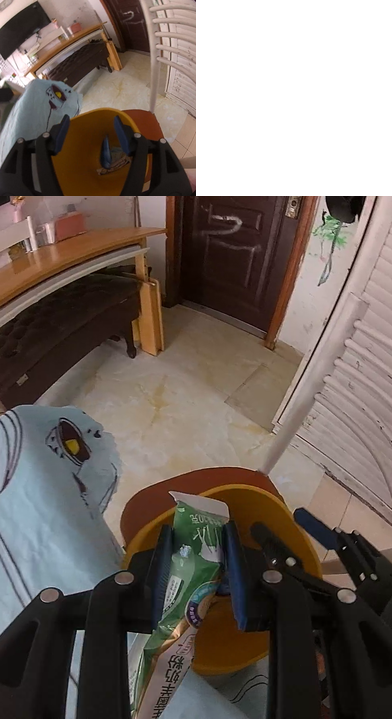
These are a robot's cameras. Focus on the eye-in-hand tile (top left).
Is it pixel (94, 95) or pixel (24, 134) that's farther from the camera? That's pixel (94, 95).
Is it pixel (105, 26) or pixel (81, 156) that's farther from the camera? That's pixel (105, 26).
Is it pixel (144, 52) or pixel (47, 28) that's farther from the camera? That's pixel (144, 52).
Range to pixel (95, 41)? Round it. Roughly 1.3 m.
